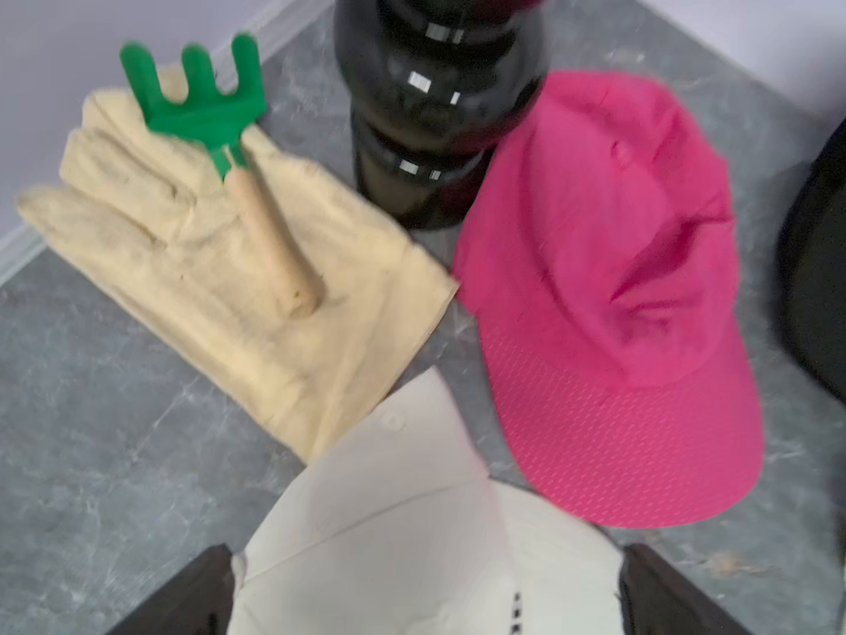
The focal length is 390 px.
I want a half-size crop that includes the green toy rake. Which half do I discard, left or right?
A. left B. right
B
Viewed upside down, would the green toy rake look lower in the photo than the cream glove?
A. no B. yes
B
